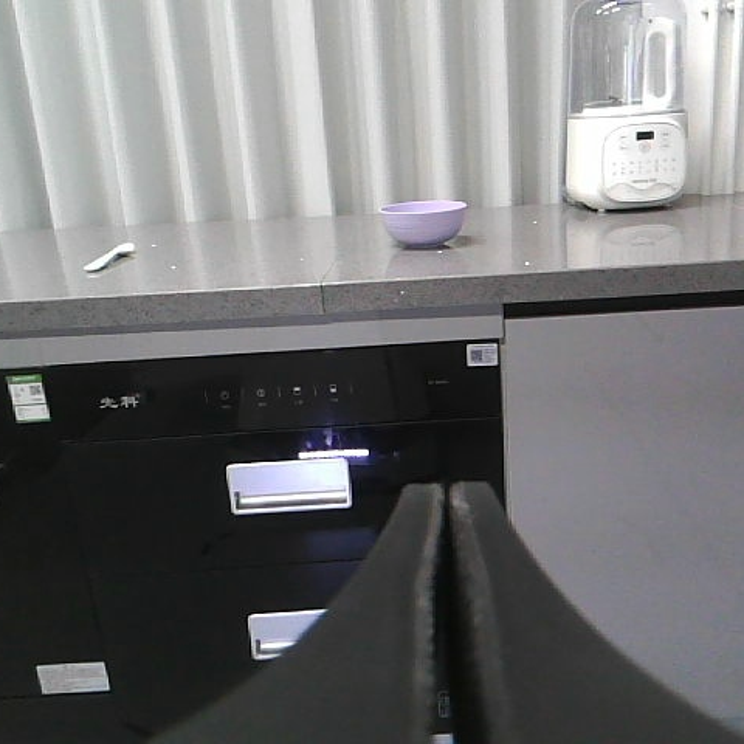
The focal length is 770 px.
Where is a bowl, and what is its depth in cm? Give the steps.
Location: (416, 223)
Opposite edges: (386, 227), (462, 220)
Span in pixels = sqrt((462 - 386)**2 + (227 - 220)**2) = 76 px
Actual span ~ 11.1 cm
Depth = focal length * actual span / span in pixels = 770 * 11.1 / 76 = 112.5 cm
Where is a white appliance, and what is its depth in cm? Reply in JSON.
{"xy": [626, 117], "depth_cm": 131.3}
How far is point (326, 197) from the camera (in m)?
1.542
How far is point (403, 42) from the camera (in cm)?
148.7
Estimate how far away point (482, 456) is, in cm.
104.0
